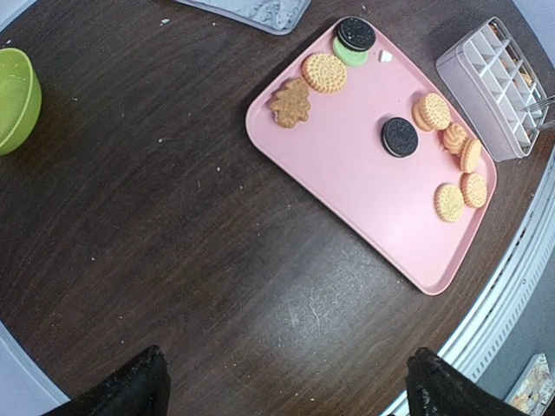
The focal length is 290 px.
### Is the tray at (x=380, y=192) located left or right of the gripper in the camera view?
right

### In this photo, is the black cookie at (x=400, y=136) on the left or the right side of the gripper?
right

